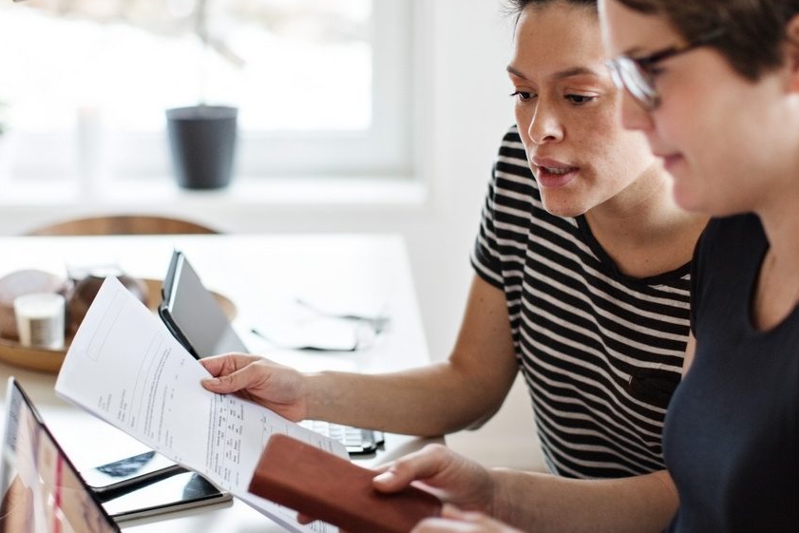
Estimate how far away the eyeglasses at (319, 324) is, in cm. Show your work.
Opposite edges: (256, 317), (378, 338)
Real size ≈ 19.1 cm
Size in pixels = sqrt((378 - 256)^2 + (338 - 317)^2) = 124 px
Focal length ≈ 1140 px
Distance from the camera = focal length * real size / size in pixels = 1140 * 19.1 / 124 = 175.6 cm
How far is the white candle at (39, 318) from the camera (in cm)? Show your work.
Opposite edges: (40, 293), (40, 348)
Real size ≈ 7.8 cm
Size in pixels = 348 - 293 = 55 px
Distance from the camera = focal length * real size / size in pixels = 1140 * 7.8 / 55 = 161.7 cm
